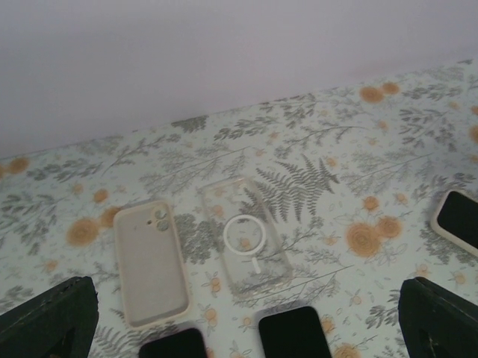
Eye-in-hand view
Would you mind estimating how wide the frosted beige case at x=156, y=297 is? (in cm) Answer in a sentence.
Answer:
The breadth of the frosted beige case at x=156, y=297 is about 7.6 cm.
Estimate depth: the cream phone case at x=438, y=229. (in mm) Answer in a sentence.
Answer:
The camera sees the cream phone case at x=438, y=229 at a depth of 421 mm.
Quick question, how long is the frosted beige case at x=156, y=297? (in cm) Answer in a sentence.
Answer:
Physically, the frosted beige case at x=156, y=297 is about 15.1 cm in length.
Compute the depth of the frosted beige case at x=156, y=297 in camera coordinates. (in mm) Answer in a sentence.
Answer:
The frosted beige case at x=156, y=297 appears at a camera distance of 379 mm.
